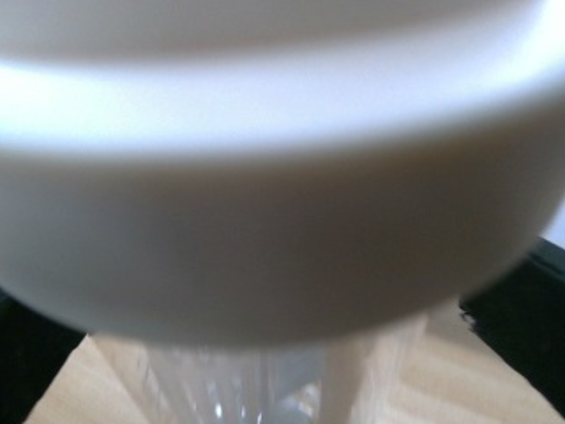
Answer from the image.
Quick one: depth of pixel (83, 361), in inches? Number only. 7.2
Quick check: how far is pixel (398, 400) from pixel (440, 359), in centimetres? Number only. 3.1
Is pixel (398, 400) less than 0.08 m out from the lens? No
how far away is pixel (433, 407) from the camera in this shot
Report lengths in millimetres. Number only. 172
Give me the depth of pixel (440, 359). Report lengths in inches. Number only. 7.4
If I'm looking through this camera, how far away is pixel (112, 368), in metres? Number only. 0.181
